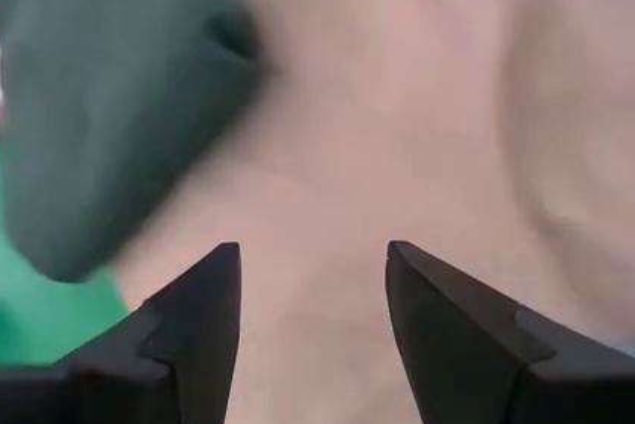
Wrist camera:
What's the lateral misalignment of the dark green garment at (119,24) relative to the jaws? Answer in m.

left by 0.083

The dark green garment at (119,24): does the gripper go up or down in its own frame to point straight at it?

up

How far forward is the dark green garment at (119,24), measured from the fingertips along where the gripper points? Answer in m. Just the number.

0.148

